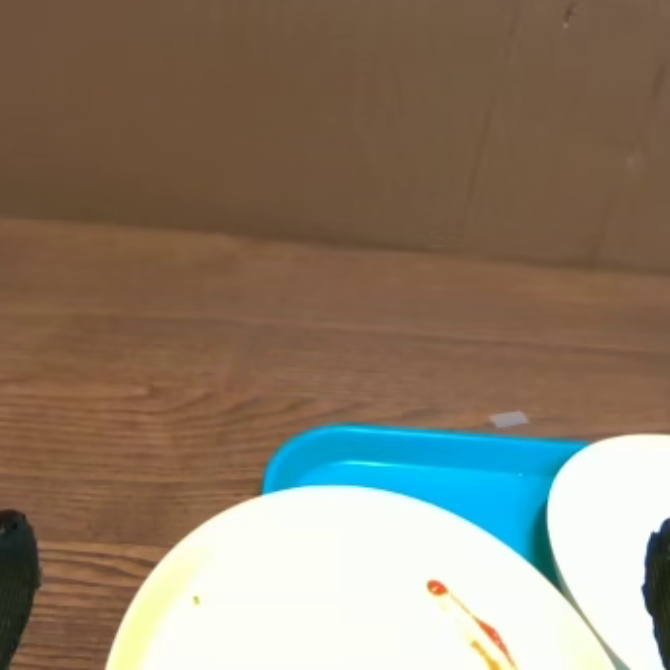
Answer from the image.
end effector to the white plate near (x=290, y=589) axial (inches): 4.7
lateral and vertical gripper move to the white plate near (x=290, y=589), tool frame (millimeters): left 22 and down 147
